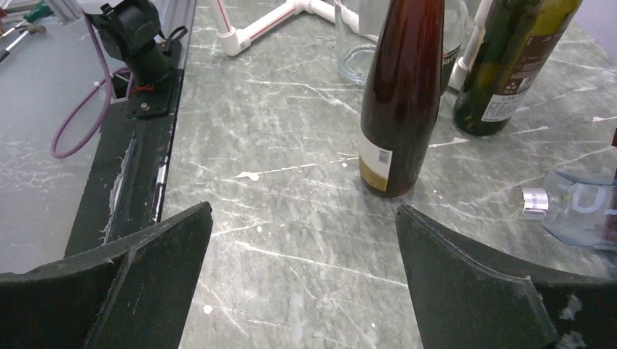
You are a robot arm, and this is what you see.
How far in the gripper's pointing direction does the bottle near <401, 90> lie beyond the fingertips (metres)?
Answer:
0.143 m
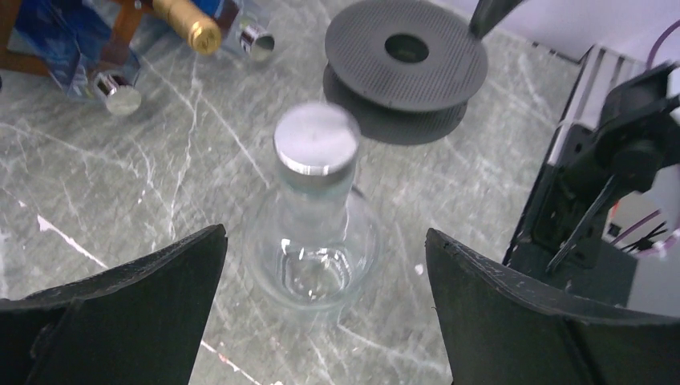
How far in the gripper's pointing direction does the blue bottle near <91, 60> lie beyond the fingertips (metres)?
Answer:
0.227 m
